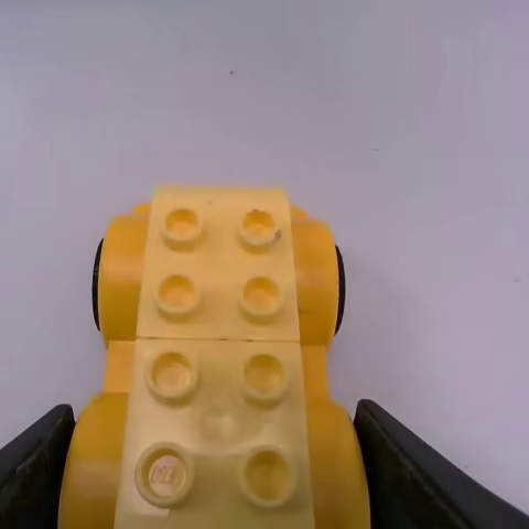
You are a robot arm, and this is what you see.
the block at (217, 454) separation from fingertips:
2.0 centimeters
